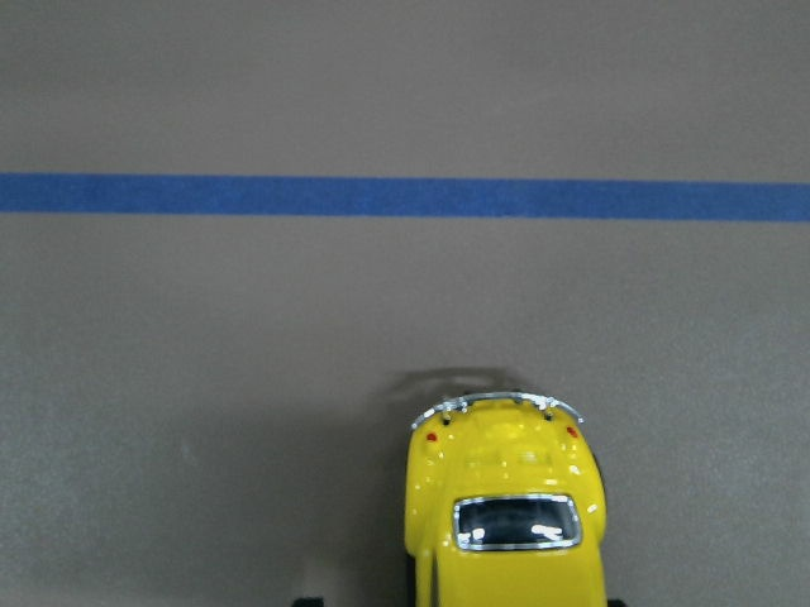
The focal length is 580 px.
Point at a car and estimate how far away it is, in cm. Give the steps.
Position in the image: (508, 508)
Endpoints: (405, 498), (605, 498)
Size in pixels = 605 - 405 = 200 px
True size: about 4.3 cm
Distance = focal length * true size / size in pixels = 580 * 4.3 / 200 = 12.5 cm
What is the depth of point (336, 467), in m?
0.15
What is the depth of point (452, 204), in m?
0.15
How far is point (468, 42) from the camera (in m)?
0.15
